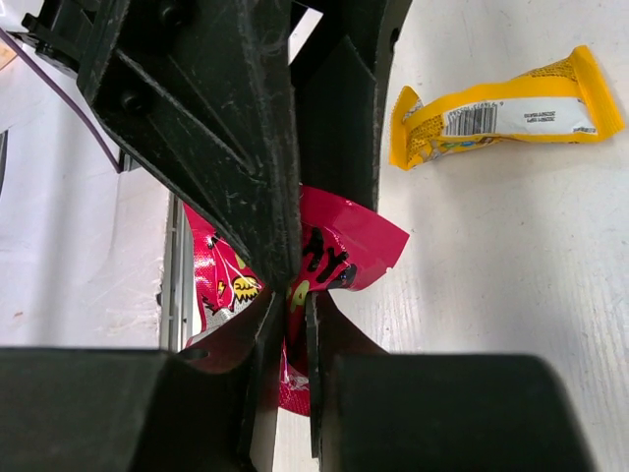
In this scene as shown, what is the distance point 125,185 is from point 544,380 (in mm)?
529

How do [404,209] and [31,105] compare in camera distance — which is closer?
[404,209]

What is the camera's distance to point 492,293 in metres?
0.240

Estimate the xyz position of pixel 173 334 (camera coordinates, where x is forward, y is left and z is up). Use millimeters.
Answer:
(389, 144, -94)

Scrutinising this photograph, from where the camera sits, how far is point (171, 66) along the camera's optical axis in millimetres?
109

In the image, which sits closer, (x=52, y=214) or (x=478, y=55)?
(x=478, y=55)

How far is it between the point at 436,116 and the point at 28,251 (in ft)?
2.162

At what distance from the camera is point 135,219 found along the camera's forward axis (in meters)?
0.455

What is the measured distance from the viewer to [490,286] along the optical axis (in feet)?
0.791

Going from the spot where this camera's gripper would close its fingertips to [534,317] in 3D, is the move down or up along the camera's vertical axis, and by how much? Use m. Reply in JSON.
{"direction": "down", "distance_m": 0.028}

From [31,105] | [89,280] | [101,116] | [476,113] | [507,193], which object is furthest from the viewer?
[31,105]

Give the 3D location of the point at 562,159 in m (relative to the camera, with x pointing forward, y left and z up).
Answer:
(0.235, -0.153, 0.051)

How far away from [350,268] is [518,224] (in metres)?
0.163

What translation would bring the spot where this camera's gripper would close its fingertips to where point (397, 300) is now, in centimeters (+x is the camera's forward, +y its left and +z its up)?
(12.2, -6.4, -2.5)

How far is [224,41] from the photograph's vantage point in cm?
9.9

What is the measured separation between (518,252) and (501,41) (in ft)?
0.500

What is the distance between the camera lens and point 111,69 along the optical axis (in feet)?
0.352

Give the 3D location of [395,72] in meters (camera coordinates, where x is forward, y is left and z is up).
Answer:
(0.311, -0.066, 0.138)

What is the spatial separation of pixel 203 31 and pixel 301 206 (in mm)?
58

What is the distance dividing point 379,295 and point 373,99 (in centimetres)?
16.8

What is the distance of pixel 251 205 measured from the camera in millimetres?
112

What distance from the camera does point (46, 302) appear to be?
0.540 metres

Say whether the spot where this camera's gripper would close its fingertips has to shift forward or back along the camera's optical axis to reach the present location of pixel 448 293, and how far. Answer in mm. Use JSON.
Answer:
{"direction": "forward", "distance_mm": 105}

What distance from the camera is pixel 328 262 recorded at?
0.126 meters

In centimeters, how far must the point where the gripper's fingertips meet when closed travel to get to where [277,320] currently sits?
3.7

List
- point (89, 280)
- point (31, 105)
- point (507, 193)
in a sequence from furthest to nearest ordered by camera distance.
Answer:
point (31, 105) → point (89, 280) → point (507, 193)

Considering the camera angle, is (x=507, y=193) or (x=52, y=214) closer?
(x=507, y=193)
